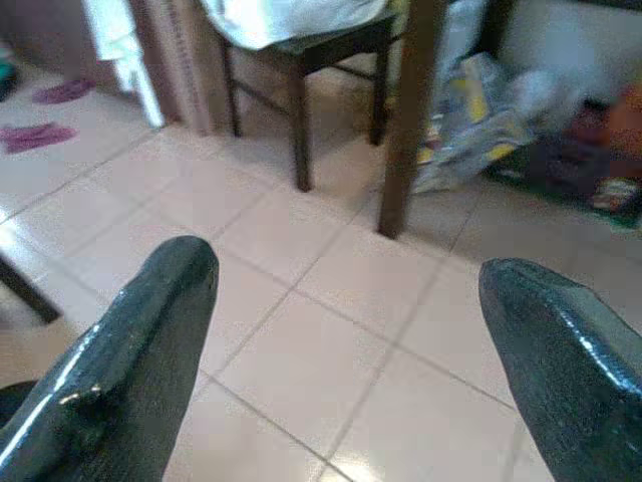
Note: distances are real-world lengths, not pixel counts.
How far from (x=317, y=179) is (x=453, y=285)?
20.18 inches

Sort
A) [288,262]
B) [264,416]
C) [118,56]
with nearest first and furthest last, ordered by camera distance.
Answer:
[264,416], [288,262], [118,56]

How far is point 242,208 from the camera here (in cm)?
115.2

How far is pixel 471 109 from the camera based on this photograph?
3.344 ft

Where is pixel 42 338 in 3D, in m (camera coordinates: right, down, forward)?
(-0.606, 0.210, 0.876)

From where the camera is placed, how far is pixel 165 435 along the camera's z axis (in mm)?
73

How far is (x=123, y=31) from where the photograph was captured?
3.979 ft

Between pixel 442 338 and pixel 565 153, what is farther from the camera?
pixel 565 153

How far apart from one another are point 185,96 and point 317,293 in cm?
80.6

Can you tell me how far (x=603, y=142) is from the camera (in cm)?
103.7

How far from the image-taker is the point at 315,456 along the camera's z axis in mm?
737

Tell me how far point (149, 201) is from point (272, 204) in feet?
1.155

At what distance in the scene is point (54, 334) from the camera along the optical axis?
883 mm

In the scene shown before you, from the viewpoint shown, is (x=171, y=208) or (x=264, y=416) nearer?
(x=264, y=416)

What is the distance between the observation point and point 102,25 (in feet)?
3.902

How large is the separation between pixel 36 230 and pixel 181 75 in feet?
1.991

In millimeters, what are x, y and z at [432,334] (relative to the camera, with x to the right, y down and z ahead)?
(235, 204, 893)

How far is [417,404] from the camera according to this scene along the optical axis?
31.42 inches

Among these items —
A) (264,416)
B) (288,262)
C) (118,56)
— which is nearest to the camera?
(264,416)

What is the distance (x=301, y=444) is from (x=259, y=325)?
26.3 centimetres

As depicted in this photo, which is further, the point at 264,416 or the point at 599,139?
the point at 599,139

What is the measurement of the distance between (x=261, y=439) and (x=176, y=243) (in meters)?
0.762

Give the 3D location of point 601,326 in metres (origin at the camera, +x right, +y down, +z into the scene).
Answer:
(0.044, 0.014, 0.066)
